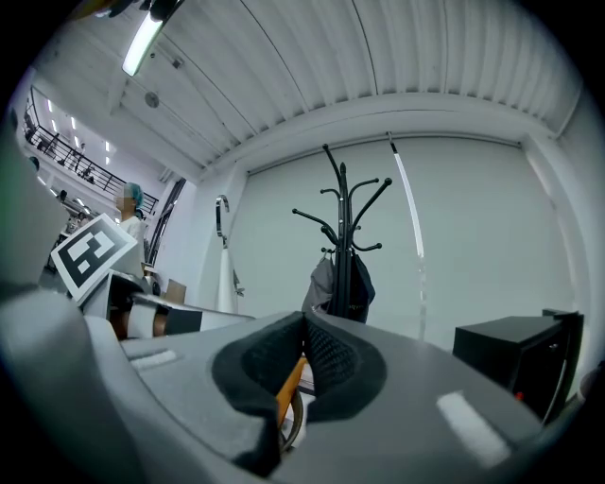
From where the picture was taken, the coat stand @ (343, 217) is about 0.49 meters away.
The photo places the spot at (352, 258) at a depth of 0.46 meters.
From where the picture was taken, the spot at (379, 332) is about 0.07 meters away.
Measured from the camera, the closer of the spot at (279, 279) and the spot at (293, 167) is the spot at (279, 279).
